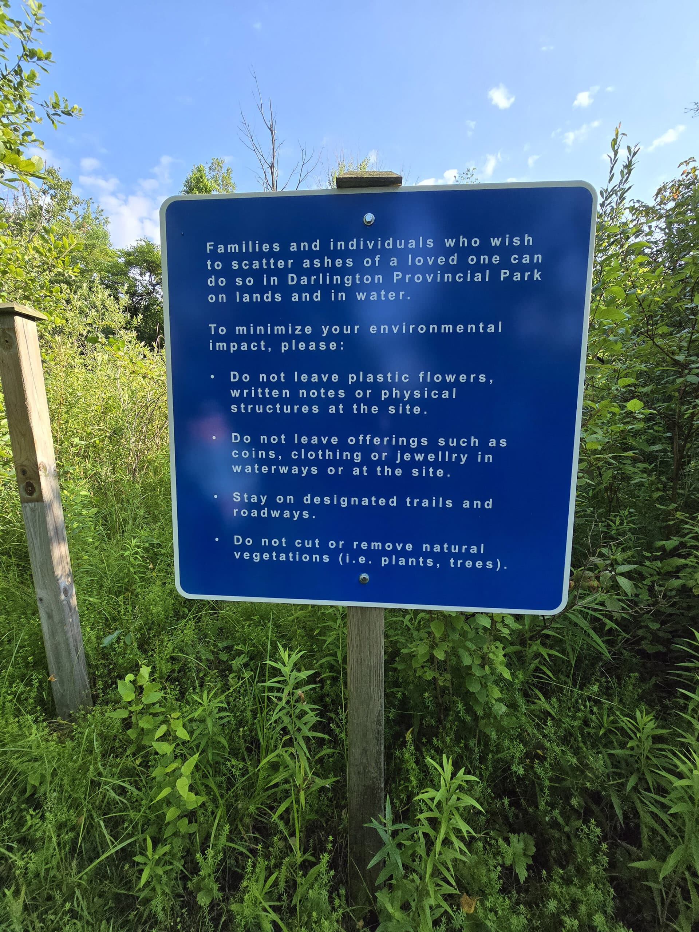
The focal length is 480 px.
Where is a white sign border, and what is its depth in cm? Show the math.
Pixel: (395, 192)
Endpoints: (328, 188), (447, 609)
Apparent size = sqrt((447 - 328)**2 + (609 - 188)**2) = 437 px
True size ~ 67.2 cm
Distance = focal length * true size / apparent size = 480 * 67.2 / 437 = 73.8 cm
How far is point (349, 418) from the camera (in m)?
0.779
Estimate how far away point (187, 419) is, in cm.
81.4
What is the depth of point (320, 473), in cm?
80.1
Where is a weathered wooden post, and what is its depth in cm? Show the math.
Pixel: (364, 691)
Endpoints: (364, 904), (370, 172)
Apparent size = sqrt((370 - 364)**2 + (904 - 172)**2) = 732 px
True size ~ 135.2 cm
Distance = focal length * true size / apparent size = 480 * 135.2 / 732 = 88.7 cm
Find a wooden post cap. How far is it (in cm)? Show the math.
Pixel: (369, 179)
Endpoints: (335, 180), (402, 179)
Apparent size = sqrt((402 - 335)**2 + (180 - 179)**2) = 67 px
True size ~ 9.9 cm
Distance = focal length * true size / apparent size = 480 * 9.9 / 67 = 70.9 cm
